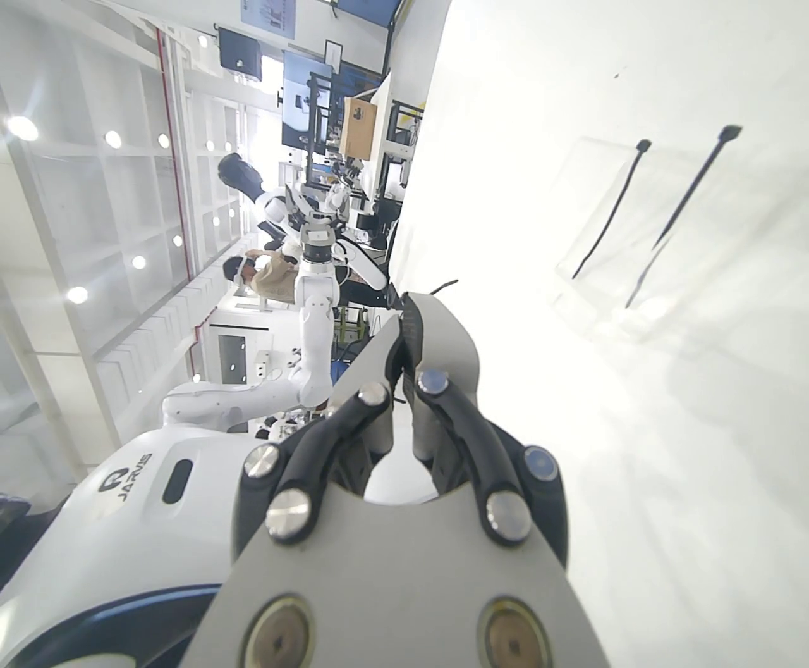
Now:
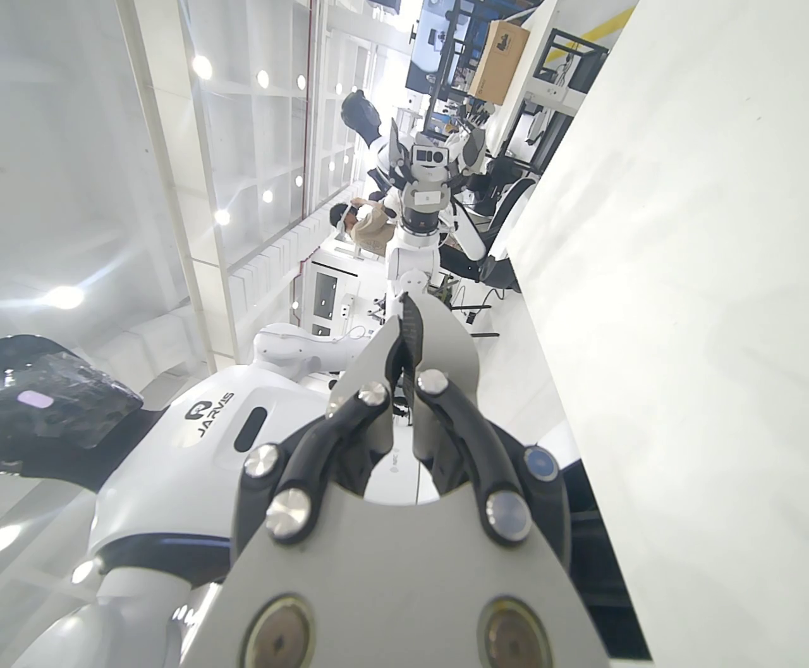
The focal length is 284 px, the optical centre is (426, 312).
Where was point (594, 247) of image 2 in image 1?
[440, 258]
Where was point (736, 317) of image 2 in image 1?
[491, 282]
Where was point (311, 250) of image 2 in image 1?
[206, 312]
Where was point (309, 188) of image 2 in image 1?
[192, 247]
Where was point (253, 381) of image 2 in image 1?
[171, 438]
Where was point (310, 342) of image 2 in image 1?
[227, 394]
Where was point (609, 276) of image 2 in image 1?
[449, 275]
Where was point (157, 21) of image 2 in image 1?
out of view
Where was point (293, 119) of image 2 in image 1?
[159, 178]
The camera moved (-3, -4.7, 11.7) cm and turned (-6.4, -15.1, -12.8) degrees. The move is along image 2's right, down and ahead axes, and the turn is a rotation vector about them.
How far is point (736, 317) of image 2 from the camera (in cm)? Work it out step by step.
In image 1: (491, 282)
Lens distortion: small
Without the rotation = (491, 282) rotated by (6.4, 15.1, 12.8) degrees = (588, 271)
Disparity in x = 588 - 736 = -148 px
Pixels from centre = 588 - 426 = 162 px
Depth = (focal length * move right - pixels from centre * move ahead) / disparity = (284 * (-3) - 162 * 11.7) / (-148) = (-852 - 1895.4) / (-148) = -2747.4 / (-148) = 18.6 cm
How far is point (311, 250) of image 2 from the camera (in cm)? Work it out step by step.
In image 1: (206, 312)
Lens distortion: small
Without the rotation = (206, 312) rotated by (6.4, 15.1, 12.8) degrees = (313, 248)
Disparity in x = 313 - 311 = 2 px, too small to triangulate
Depth ~ 507.7 cm
